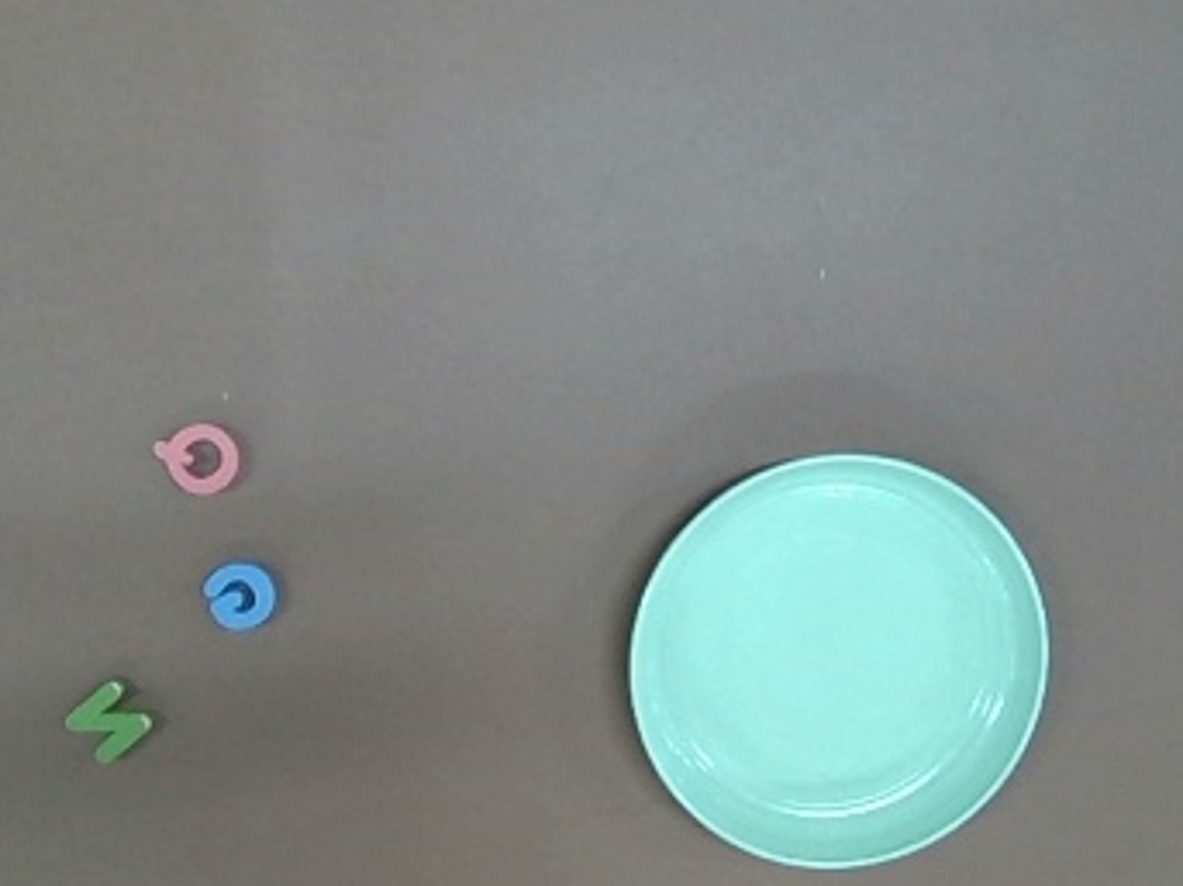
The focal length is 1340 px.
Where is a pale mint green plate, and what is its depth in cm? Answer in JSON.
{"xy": [839, 663], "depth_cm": 64.3}
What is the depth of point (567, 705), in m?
0.641
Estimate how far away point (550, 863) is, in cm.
64.9
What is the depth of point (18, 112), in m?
0.595
